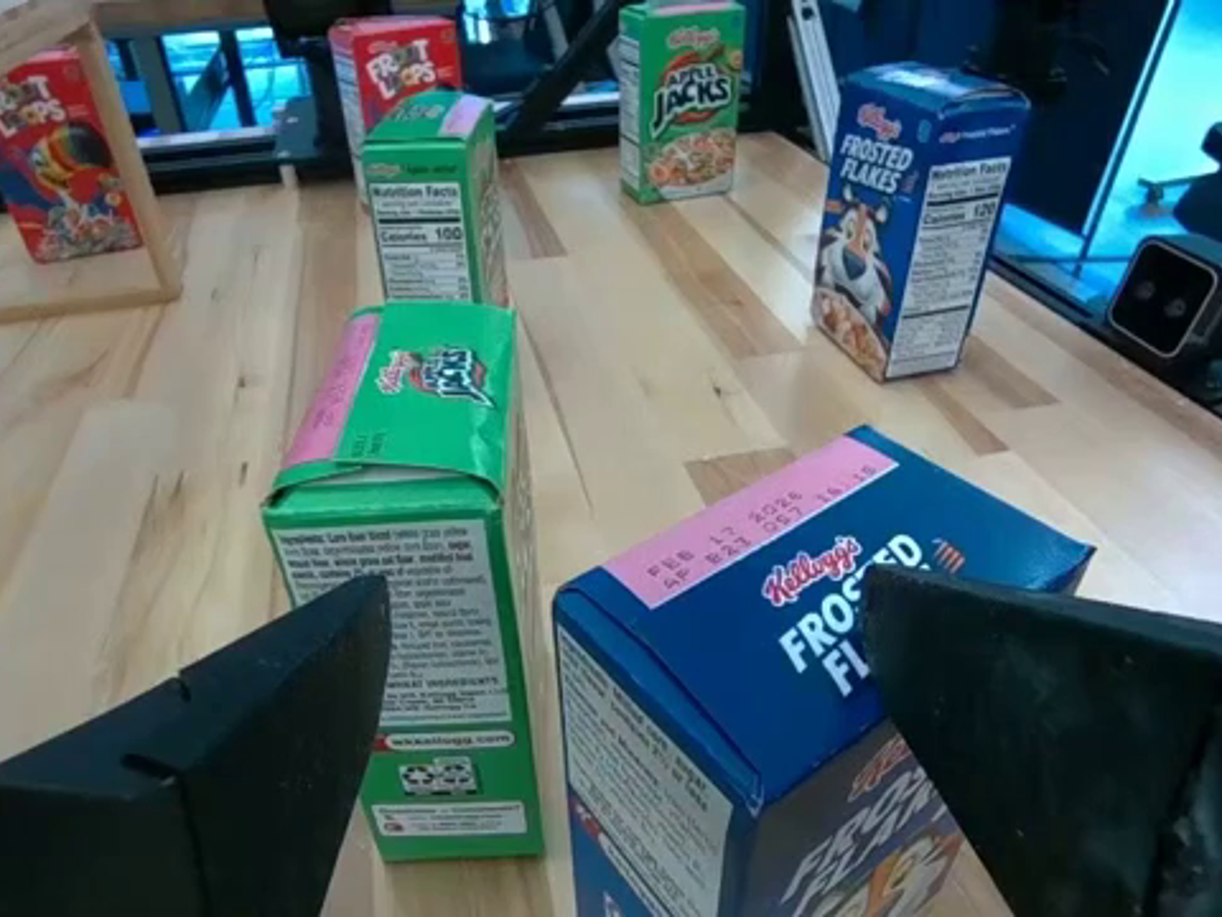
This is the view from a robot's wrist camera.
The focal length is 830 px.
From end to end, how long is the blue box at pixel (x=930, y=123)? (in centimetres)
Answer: ~13.1 centimetres
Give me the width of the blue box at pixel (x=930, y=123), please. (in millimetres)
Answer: ~76 millimetres
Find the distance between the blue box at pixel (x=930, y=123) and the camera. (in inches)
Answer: ~12.7 inches
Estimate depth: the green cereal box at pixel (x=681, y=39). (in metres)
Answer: ~0.543 metres
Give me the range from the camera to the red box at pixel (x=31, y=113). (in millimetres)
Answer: ~507 millimetres
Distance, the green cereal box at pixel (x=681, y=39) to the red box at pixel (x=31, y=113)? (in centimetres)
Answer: ~41.6 centimetres
